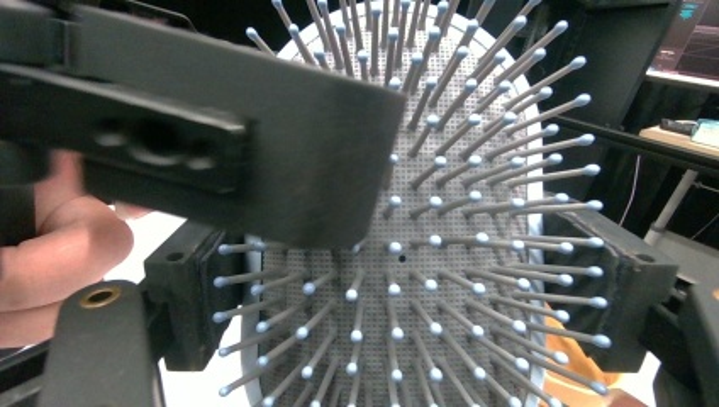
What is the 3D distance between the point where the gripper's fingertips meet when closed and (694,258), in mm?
1659

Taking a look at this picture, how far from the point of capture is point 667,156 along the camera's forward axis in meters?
0.80

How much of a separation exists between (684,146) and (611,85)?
0.47 metres

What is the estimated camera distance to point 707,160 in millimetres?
757

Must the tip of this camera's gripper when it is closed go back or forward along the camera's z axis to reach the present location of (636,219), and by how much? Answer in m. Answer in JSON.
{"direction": "forward", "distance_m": 1.240}

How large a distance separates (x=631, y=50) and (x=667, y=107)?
44.4 centimetres

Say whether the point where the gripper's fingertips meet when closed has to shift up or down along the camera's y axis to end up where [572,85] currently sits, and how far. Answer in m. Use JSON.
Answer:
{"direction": "up", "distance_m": 0.445}

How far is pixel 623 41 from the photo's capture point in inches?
47.49

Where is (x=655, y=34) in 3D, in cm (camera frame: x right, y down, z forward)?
(93.6, -52.8, 113.1)

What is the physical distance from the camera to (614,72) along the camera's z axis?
1241mm

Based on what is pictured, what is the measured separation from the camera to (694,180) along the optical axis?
1211 millimetres

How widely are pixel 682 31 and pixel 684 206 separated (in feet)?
1.89

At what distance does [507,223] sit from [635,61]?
4.881 ft

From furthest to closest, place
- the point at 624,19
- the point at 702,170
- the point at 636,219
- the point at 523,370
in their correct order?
the point at 636,219 → the point at 624,19 → the point at 702,170 → the point at 523,370

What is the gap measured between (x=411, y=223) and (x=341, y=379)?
0.121 ft

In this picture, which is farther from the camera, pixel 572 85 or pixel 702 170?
pixel 572 85

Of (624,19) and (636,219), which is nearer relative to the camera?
(624,19)

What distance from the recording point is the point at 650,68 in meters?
1.21

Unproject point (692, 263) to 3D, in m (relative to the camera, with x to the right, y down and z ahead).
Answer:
(1.183, 0.210, 1.271)

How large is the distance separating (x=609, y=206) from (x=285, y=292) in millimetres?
1670

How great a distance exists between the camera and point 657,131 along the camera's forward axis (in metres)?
1.01

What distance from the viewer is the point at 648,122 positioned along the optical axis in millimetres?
1500

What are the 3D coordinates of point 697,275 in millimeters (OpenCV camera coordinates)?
(1196, 251, 1267)

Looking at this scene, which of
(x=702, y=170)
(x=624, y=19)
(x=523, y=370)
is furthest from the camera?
(x=624, y=19)

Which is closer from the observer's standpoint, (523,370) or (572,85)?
(523,370)

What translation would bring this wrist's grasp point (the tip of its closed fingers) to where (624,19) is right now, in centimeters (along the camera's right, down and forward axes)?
(88.2, -61.3, 108.6)

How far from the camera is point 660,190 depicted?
1.29 m
